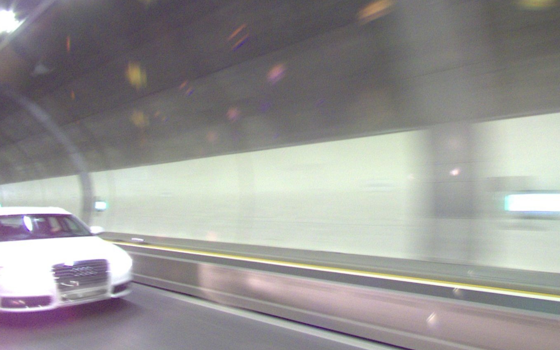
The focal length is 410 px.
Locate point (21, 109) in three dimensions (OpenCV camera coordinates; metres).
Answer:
(-13.23, -3.26, 21.82)

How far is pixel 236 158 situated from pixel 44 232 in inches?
277

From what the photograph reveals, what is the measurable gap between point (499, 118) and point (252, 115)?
6.95 m

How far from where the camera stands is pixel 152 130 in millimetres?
16463

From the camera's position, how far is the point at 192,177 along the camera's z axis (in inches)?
624

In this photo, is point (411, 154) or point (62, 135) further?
point (62, 135)

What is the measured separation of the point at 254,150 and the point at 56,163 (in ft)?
54.3

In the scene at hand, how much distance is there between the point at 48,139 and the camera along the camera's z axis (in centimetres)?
2314

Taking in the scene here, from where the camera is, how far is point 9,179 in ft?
105

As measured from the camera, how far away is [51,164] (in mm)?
25006

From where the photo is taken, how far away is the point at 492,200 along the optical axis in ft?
27.6

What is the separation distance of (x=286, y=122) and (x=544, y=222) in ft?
22.6

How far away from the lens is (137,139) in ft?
57.9

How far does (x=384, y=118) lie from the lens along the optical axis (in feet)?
32.5

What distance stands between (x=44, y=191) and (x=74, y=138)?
8.33 m

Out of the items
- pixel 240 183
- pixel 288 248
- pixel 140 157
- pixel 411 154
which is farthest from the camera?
pixel 140 157

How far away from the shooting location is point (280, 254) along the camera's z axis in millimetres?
10843

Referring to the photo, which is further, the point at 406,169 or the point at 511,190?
the point at 406,169

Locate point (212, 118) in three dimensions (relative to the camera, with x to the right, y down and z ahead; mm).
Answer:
(-2252, -1807, 13909)

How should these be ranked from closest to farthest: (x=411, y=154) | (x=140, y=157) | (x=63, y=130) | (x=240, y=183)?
1. (x=411, y=154)
2. (x=240, y=183)
3. (x=140, y=157)
4. (x=63, y=130)

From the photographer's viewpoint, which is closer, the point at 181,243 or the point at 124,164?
the point at 181,243

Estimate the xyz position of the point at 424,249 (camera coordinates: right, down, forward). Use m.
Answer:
(3.30, 1.64, 9.14)

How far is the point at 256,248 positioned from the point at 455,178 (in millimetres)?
5966
